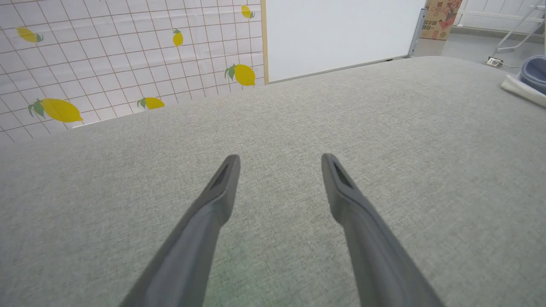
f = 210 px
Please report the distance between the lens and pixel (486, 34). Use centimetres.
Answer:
Pixel (486, 34) sits about 235.0cm away.
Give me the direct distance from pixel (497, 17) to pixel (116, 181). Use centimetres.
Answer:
Around 374.8cm, point to point.
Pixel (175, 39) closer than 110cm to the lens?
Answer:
Yes
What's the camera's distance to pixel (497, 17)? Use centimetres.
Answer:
It's 223.1cm away.
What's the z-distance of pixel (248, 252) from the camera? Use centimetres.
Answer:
11.1cm.
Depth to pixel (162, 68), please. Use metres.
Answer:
It's about 0.673m away.
